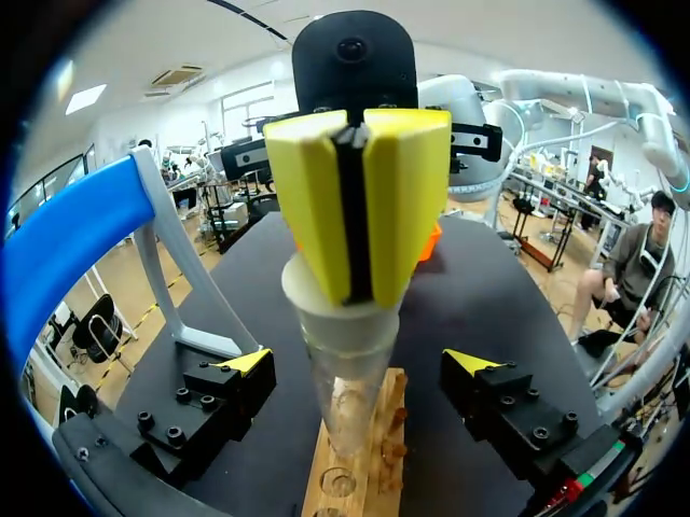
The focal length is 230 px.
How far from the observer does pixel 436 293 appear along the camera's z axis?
36.5cm

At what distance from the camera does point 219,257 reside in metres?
1.94

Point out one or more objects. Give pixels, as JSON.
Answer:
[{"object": "cream stopper", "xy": [342, 323]}, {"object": "test tube", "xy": [352, 405]}]

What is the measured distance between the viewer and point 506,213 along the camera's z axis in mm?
2927

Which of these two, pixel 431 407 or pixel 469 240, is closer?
pixel 431 407

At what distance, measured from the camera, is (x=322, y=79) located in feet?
0.29

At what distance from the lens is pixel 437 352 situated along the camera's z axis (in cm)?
27.0

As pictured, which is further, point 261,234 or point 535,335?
point 261,234

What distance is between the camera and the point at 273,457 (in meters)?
0.16

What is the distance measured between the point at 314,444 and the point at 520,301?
1.294 ft

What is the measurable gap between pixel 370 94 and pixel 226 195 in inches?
113.38

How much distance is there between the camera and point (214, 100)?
3.93 meters

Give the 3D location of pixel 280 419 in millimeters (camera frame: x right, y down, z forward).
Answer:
(-81, 161, 198)

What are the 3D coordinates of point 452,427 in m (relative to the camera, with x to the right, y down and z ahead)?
(0.102, 0.167, 0.185)

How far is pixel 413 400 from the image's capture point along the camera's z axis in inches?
8.61

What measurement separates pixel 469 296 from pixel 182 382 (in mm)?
462

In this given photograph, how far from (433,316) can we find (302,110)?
12.15 inches

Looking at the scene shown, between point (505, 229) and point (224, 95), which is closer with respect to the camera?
point (505, 229)
